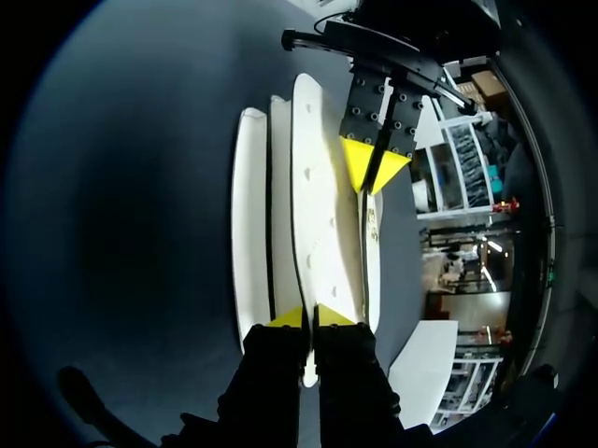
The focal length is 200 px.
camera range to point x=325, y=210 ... 12.9 cm
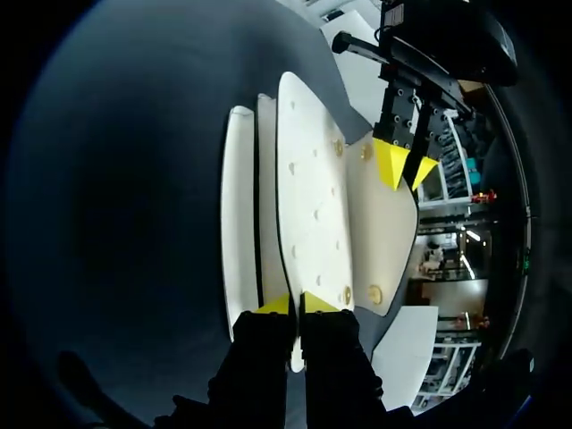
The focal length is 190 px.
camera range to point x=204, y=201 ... 12.1 cm
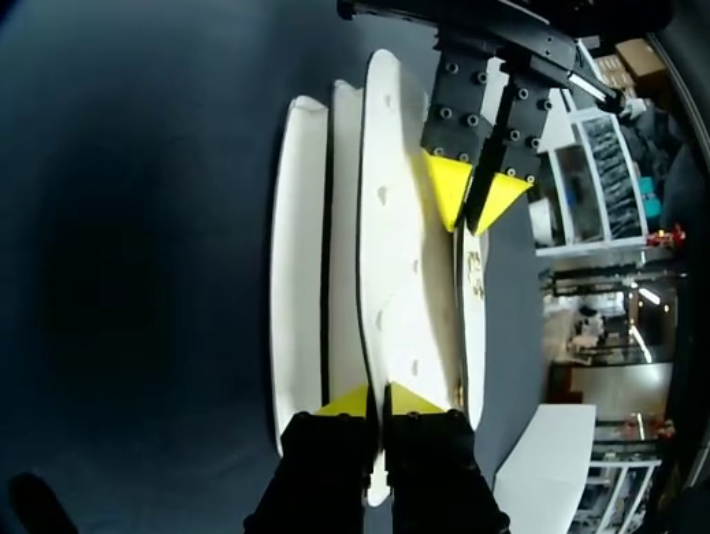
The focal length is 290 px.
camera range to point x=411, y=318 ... 12.4 cm
